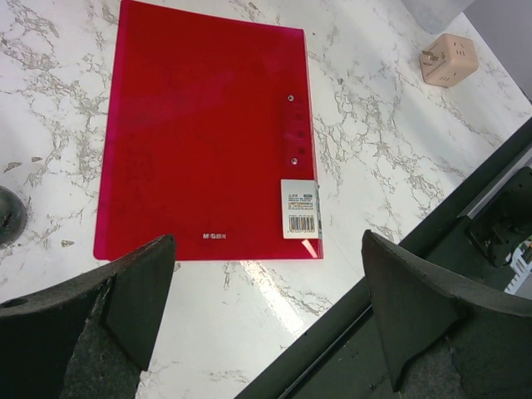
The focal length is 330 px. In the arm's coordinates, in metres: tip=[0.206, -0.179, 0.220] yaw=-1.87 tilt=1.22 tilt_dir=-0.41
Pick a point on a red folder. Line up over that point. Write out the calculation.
Red folder: pixel (209, 126)
Spot straight below the gripper: (209, 279)
Gap right in the picture ≈ -0.012 m
Gap up in the picture ≈ 0.173 m
Picture right, in the arm's axes = (cos(yaw), sin(yaw)) = (cos(-1.87), sin(-1.87)) = (-0.295, -0.956)
Picture up, in the arm's axes = (-sin(yaw), cos(yaw)) = (0.956, -0.295)
Move = gap right × picture right + gap up × picture up = -0.012 × (-0.295, -0.956) + 0.173 × (0.956, -0.295) = (0.169, -0.040) m
Target = tip + move = (0.206, -0.179) + (0.169, -0.040) = (0.375, -0.219) m
Length of the move = √(0.169² + (-0.040)²) = 0.174 m
Lined up before moving (within 0.02 m)? 0.174 ≥ 0.02, so no
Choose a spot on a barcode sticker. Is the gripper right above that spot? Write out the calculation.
Barcode sticker: pixel (302, 224)
Spot straight below the gripper: (209, 279)
Gap right in the picture ≈ 0.101 m
Gap up in the picture ≈ 0.064 m
Picture right, in the arm's axes = (cos(yaw), sin(yaw)) = (cos(-1.87), sin(-1.87)) = (-0.295, -0.956)
Picture up, in the arm's axes = (-sin(yaw), cos(yaw)) = (0.956, -0.295)
Move = gap right × picture right + gap up × picture up = 0.101 × (-0.295, -0.956) + 0.064 × (0.956, -0.295) = (0.031, -0.115) m
Target = tip + move = (0.206, -0.179) + (0.031, -0.115) = (0.237, -0.294) m
Length of the move = √(0.031² + (-0.115)²) = 0.119 m
Lined up (within 0.02 m)? 0.119 ≥ 0.02, so no
